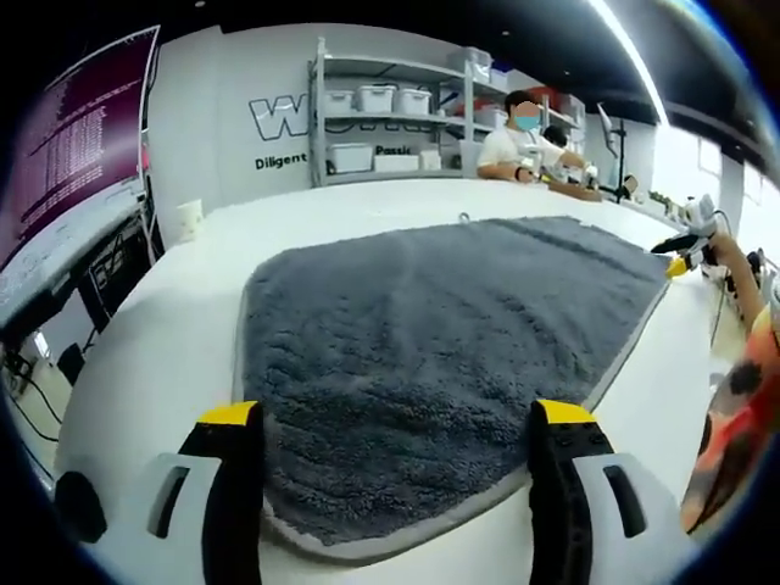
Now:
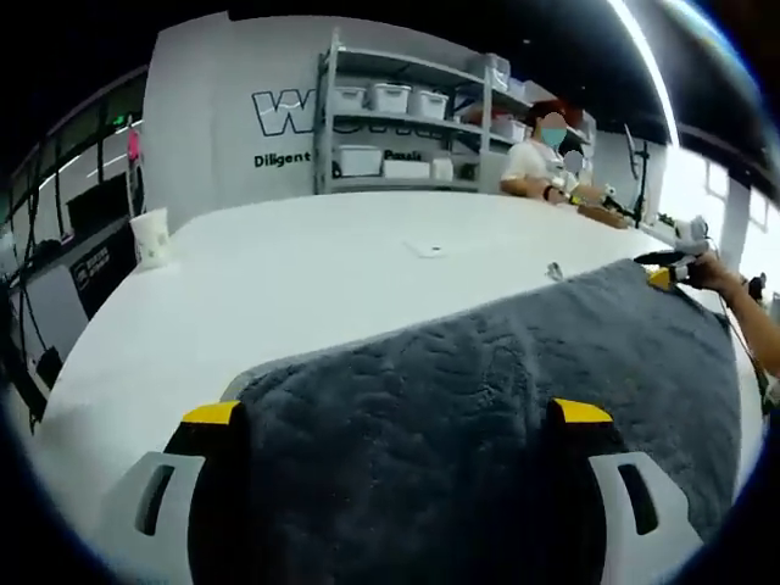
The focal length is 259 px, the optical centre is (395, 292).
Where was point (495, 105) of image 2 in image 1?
[479, 96]
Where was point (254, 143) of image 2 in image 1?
[253, 147]
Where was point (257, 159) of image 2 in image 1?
[258, 162]
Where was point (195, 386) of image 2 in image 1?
[237, 270]
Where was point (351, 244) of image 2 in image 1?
[329, 214]
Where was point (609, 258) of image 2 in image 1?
[543, 215]
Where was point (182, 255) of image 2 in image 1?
[213, 231]
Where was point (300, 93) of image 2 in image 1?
[293, 98]
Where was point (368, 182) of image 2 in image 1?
[361, 177]
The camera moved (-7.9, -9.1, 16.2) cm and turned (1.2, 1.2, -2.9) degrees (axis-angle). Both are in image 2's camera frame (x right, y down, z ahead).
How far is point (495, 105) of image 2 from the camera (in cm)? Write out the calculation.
In image 1: (479, 96)
Lens distortion: too large to triangulate
Estimated depth ~ 235.5 cm
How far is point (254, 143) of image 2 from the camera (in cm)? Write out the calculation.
In image 1: (253, 147)
Lens distortion: too large to triangulate
Estimated depth ~ 174.7 cm
